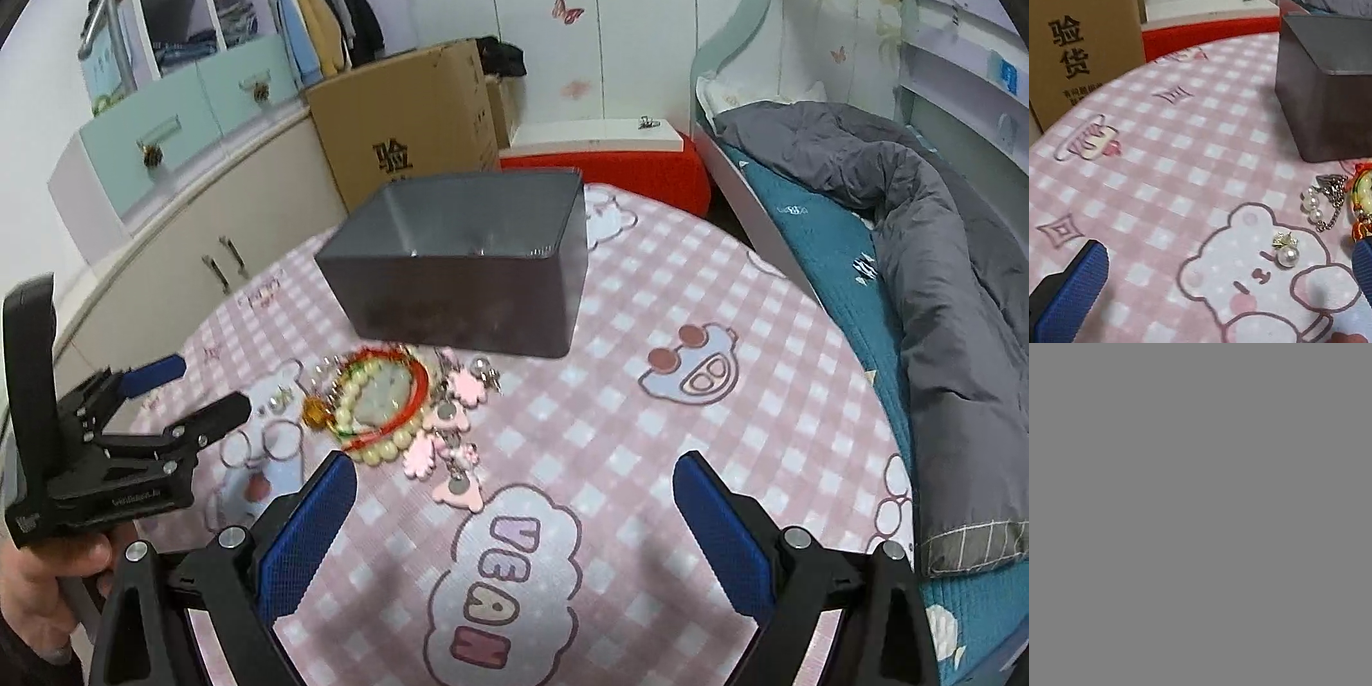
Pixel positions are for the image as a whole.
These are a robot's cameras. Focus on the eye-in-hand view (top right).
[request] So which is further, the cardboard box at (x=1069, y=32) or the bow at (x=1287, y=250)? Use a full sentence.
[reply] Depth comparison of the cardboard box at (x=1069, y=32) and the bow at (x=1287, y=250): the farther is the cardboard box.
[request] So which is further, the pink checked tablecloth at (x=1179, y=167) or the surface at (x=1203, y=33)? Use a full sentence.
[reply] Depth comparison of the pink checked tablecloth at (x=1179, y=167) and the surface at (x=1203, y=33): the farther is the surface at (x=1203, y=33).
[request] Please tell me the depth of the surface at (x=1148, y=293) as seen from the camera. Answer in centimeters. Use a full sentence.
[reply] Along the camera's viewing axis, the surface at (x=1148, y=293) is 14.1 centimeters out.
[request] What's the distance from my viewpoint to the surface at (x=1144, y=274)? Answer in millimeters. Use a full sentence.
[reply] The z-distance from the camera to the surface at (x=1144, y=274) is 148 millimeters.
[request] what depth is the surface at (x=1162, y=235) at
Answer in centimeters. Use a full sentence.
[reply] The estimated depth of the surface at (x=1162, y=235) from the camera is 16.4 centimeters.
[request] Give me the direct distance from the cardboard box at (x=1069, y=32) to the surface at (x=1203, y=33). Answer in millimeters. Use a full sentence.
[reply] In the real scene, the cardboard box at (x=1069, y=32) and the surface at (x=1203, y=33) are separated by 640 millimeters, point to point.
